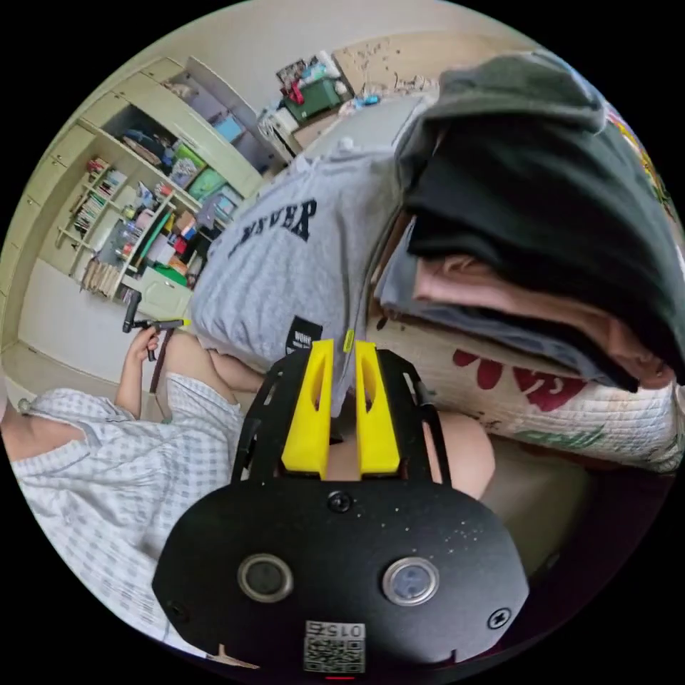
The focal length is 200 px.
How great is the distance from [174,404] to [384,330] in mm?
578

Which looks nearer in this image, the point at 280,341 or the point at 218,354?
the point at 280,341

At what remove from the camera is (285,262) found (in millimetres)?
339

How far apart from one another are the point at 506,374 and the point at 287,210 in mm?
529

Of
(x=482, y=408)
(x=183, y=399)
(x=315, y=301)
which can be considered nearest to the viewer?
(x=482, y=408)

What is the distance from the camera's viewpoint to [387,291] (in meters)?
0.201

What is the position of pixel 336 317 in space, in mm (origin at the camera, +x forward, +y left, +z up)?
(270, 8, 43)

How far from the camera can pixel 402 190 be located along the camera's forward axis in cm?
26.1

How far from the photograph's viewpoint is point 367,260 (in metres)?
0.249

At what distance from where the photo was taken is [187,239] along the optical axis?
5.662 feet

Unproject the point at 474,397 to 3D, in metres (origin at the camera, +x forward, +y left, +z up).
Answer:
(0.204, -0.156, -0.056)

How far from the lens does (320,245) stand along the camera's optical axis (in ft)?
1.014

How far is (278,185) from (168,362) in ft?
2.216

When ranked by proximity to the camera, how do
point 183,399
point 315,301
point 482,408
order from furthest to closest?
point 183,399
point 315,301
point 482,408

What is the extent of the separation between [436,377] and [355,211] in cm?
28.5

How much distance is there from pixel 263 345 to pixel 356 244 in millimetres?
222

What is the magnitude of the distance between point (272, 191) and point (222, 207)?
6.964 ft

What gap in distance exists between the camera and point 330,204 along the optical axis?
33.5 cm

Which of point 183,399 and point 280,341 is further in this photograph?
point 183,399

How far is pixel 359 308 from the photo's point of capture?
0.802 feet

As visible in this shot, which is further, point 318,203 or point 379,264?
point 318,203

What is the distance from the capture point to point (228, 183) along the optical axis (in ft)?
5.460

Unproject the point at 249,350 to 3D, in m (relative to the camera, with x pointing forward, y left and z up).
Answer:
(0.362, 0.178, -0.002)
